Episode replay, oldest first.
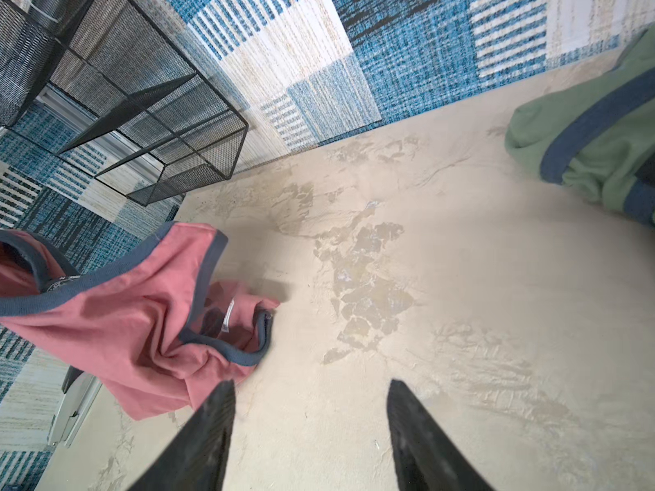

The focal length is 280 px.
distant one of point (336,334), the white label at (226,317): white label at (226,317)
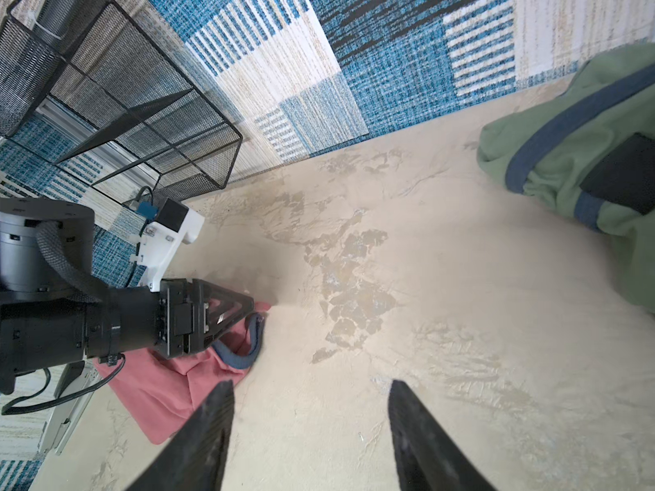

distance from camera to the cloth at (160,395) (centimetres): 35.2
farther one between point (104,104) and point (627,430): point (104,104)
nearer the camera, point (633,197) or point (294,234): point (633,197)
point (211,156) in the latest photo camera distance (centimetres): 58.3
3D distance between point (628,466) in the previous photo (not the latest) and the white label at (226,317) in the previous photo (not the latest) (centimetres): 37.3
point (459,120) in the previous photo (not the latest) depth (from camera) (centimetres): 36.8
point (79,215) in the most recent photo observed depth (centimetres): 19.8
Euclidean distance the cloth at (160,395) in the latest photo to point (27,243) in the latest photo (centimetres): 25.8
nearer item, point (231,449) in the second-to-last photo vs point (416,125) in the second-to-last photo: point (231,449) in the second-to-last photo
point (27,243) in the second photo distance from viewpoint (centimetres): 17.3
